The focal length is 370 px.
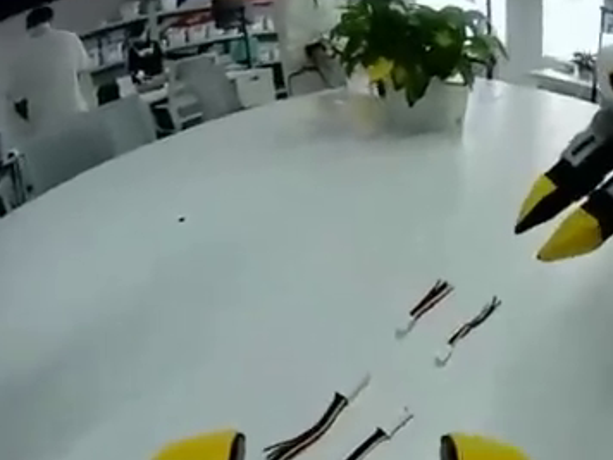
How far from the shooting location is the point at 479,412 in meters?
0.201

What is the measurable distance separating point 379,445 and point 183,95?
2.955m

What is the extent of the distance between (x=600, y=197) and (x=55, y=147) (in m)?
1.358

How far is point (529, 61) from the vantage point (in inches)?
159.68

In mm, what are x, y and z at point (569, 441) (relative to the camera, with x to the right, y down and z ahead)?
(169, 136, 161)

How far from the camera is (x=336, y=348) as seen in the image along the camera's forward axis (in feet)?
0.896

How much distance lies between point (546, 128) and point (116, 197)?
1.053 m

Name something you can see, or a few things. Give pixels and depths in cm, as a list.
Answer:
- white table (145, 288): 37.6 cm

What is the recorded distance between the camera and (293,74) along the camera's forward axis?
151.4 cm

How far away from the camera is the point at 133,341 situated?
30.4 cm

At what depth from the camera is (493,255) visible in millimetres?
349

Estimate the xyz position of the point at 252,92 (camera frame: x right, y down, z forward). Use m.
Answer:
(-0.515, -1.259, 3.140)

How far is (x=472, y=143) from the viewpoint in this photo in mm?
682

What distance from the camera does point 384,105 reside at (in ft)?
2.495

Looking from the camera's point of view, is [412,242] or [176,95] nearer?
[412,242]

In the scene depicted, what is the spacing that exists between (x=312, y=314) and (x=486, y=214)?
0.269 metres

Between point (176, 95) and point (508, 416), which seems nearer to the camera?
point (508, 416)

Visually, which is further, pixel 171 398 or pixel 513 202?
pixel 513 202
